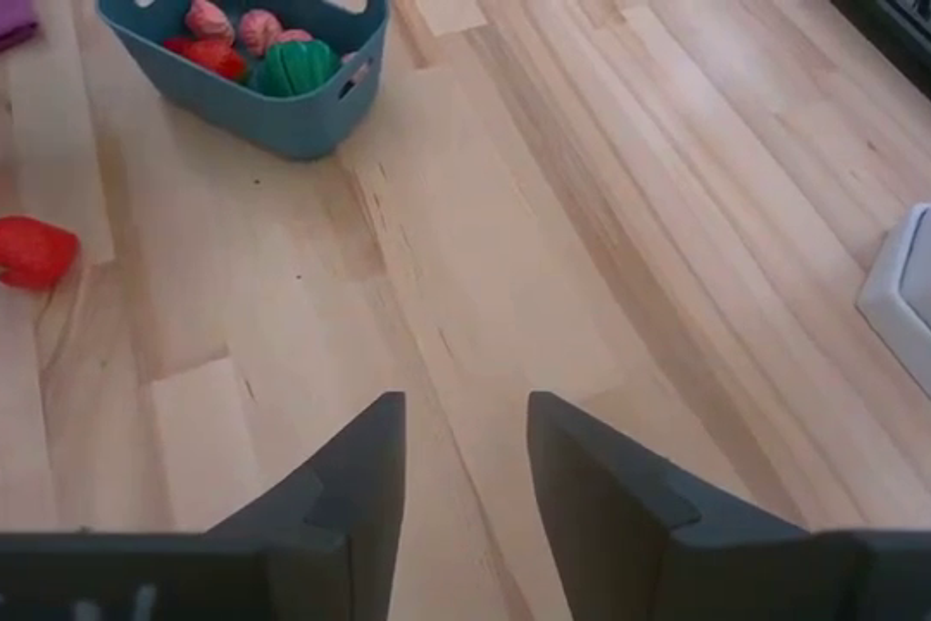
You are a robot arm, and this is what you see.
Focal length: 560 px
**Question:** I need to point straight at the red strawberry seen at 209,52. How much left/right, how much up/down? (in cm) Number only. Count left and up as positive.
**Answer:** (14.0, 8.7)

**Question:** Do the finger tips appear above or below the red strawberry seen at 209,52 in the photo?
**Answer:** below

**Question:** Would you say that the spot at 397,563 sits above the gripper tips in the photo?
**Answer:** no

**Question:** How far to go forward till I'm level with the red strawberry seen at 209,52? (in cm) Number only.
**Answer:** 27.4

